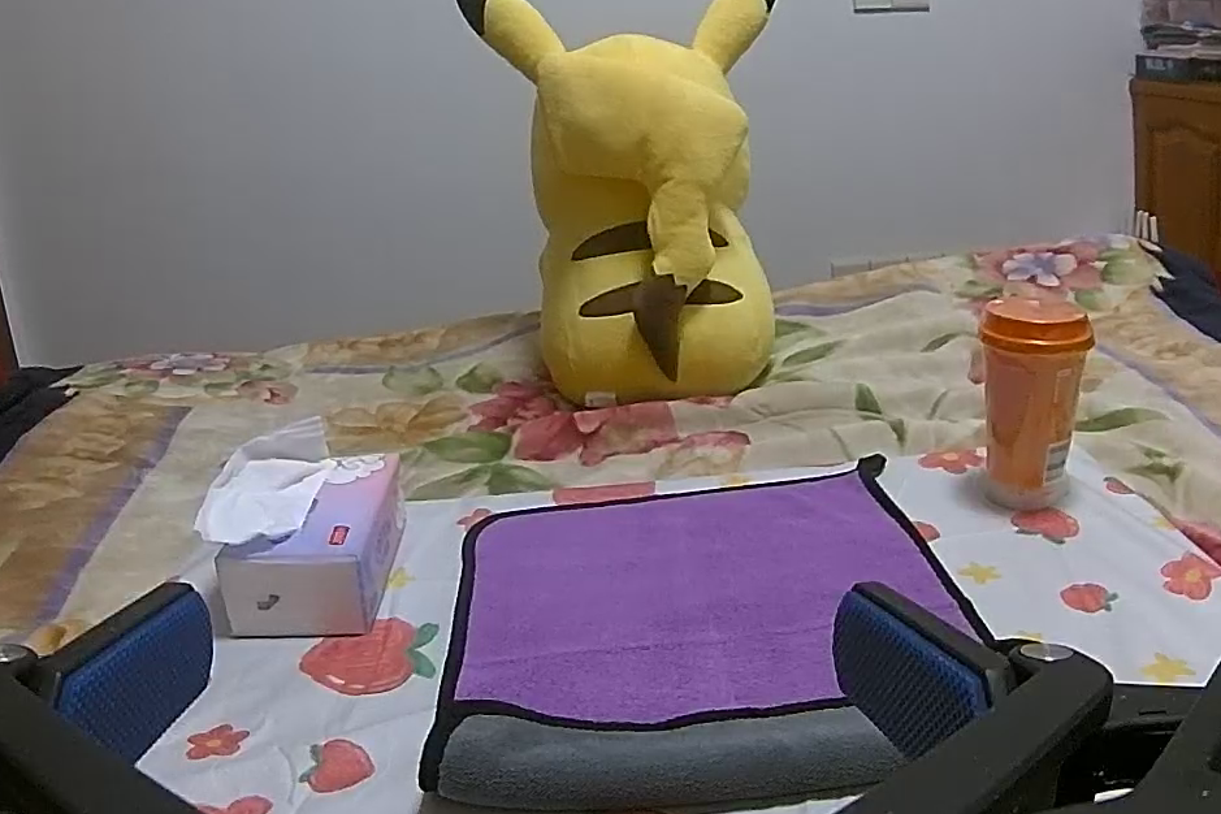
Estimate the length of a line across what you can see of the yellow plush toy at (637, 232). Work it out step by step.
Physical size ≈ 35.5 cm
Opposite edges: (622, 36), (650, 399)
Size in pixels = √((650 − 622)² + (399 − 36)²) = 364 px
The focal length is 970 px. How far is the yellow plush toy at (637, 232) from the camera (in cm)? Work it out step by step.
Depth = focal length × physical size / size in pixels = 970 × 35.5 / 364 = 94.6 cm
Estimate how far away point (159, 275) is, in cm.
193.4
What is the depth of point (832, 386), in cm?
90.5
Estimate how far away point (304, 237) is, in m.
1.916
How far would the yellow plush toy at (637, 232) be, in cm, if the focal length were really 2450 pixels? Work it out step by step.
Depth = focal length × physical size / size in pixels = 2450 × 35.5 / 364 = 238.9 cm
